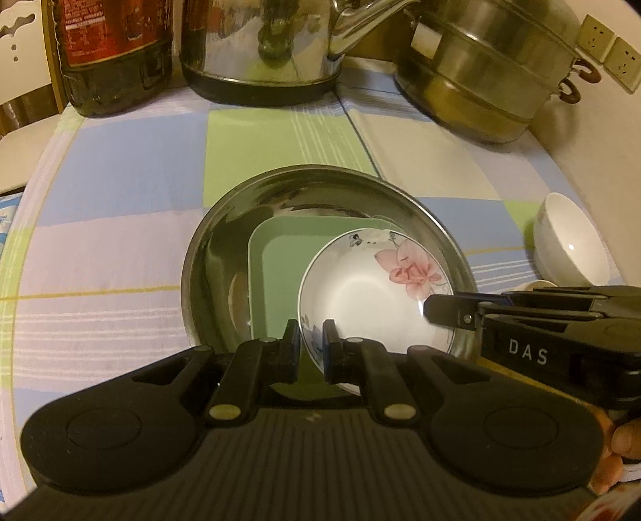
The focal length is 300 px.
How far into the scene is the green square plate near x=277, y=273, counting from the camera (centimeters)? -> 22 centimetres
Compute the depth of the flowered bowl near x=373, y=297 in camera coordinates. Measure in centimeters. -> 19 centimetres
Quick one: depth of the steel pan near x=224, y=249 (centimeters)? -> 20 centimetres
Straight-line distance, pixel x=183, y=19 to the steel pan near x=224, y=249 (centimeters)? -> 29 centimetres
When you look at this picture and think about how far things are from the camera, which would you say is nearer, pixel x=554, y=292 or pixel x=183, y=19? -> pixel x=554, y=292
Estimate how far from the lens pixel x=560, y=237 is. Measure in centimeters. -> 27 centimetres
